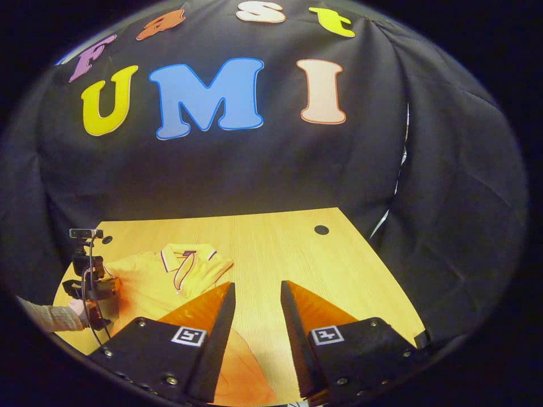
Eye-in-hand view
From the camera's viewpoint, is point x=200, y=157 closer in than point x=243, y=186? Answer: yes
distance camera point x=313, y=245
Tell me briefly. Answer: The distance from the camera to point x=313, y=245 is 553 mm.
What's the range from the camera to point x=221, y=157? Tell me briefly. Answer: The depth at point x=221, y=157 is 578 mm.
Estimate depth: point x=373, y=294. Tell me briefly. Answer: Point x=373, y=294 appears at a camera distance of 355 mm.
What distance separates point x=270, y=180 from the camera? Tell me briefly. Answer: Point x=270, y=180 appears at a camera distance of 657 mm.
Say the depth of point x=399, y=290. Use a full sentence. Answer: In this image, the depth of point x=399, y=290 is roughly 345 mm.
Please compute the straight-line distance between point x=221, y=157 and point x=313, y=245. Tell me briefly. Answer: Between point x=221, y=157 and point x=313, y=245, the distance is 446 mm.
